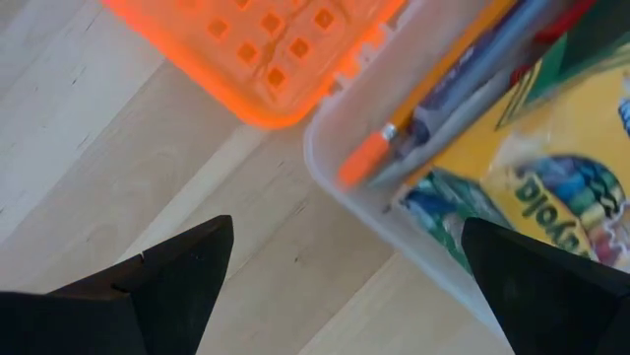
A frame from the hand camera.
In the photo, does the purple pen near (483, 73) appear to the left of the hand? True or false?
False.
What planar nudge makes the fingers point straight at the orange pencil near (424, 86)?
Right 35 mm, up 47 mm.
Which direction and how far sideways to align the fingertips with the crayon box near (551, 169)?
Right 62 mm.
If the hand keeps moving straight where it points, how far until the fingertips are level with the purple pen near (483, 73)?
Approximately 33 mm.
How much reach is still needed along the approach axis to get level with the orange pencil near (424, 86)?
Approximately 44 mm.
For the gripper to line up with the crayon box near (551, 169), what vertical move in the end effector's frame is needed?
Up 25 mm.
